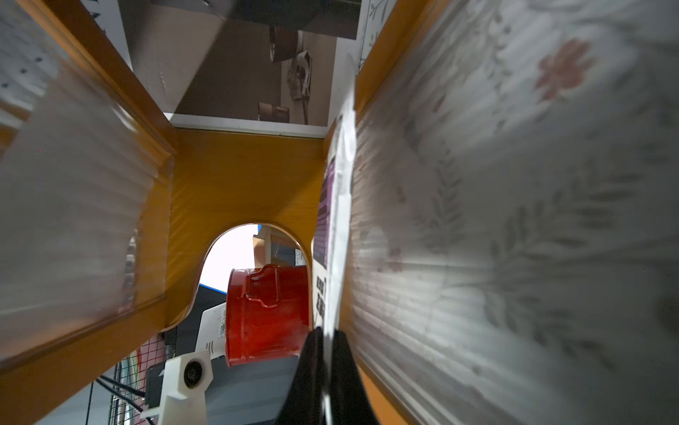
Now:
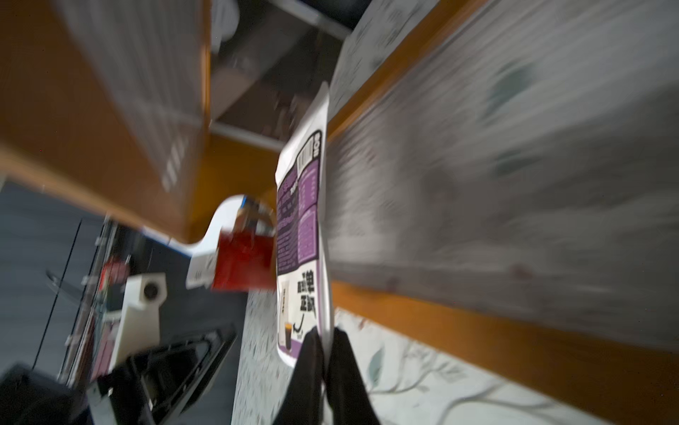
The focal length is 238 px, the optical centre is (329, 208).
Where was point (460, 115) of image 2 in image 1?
out of view
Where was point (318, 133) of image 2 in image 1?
moved
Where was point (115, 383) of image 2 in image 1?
moved
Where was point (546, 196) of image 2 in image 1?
out of view
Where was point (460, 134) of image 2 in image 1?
out of view
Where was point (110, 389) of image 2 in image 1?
moved
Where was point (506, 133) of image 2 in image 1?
out of view
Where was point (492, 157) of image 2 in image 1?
out of view
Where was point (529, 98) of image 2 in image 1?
out of view
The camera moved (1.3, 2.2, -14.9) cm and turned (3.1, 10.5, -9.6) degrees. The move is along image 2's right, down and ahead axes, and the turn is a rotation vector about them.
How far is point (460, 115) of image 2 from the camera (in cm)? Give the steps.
Same point in image 1: out of view, so can't triangulate
Depth ≈ 14.6 cm
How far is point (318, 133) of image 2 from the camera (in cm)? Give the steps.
Same point in image 1: it moved, so can't triangulate
Depth ≈ 10.4 cm
